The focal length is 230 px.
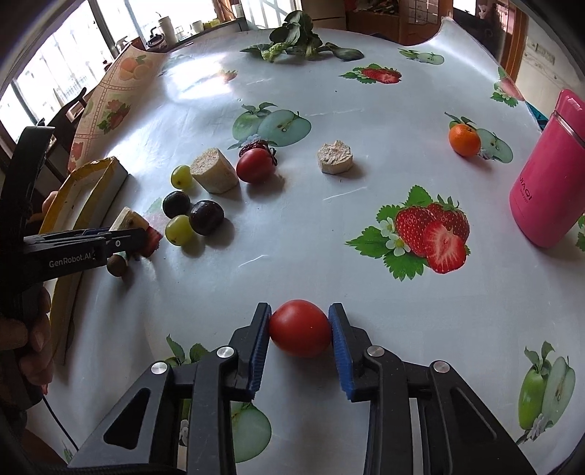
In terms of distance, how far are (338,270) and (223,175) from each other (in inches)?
4.99

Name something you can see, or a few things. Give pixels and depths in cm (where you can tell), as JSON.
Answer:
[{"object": "pink flask", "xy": [548, 175]}, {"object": "box", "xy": [88, 183]}, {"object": "red tomato", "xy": [299, 328], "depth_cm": 10.4}]

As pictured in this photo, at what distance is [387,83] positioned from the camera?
0.23 meters

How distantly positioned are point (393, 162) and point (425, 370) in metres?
0.17

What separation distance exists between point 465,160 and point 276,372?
248mm

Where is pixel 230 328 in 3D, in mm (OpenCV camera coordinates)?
(-44, 50, 136)

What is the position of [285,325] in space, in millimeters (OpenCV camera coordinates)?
(-6, 36, 106)

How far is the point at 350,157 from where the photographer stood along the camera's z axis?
16.9 cm

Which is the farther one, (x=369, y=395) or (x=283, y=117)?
(x=283, y=117)

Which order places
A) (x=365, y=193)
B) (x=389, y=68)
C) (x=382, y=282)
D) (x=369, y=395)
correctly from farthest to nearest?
(x=389, y=68)
(x=365, y=193)
(x=382, y=282)
(x=369, y=395)

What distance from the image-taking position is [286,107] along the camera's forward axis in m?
0.23

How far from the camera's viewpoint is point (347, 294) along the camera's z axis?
0.13 m

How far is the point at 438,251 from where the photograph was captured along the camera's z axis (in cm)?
13.2

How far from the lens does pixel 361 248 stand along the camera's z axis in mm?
146

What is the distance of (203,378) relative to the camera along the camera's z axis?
62 millimetres

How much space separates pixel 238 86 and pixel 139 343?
34.1 centimetres

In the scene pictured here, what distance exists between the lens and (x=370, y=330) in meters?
0.12

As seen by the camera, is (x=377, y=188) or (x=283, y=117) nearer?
(x=377, y=188)
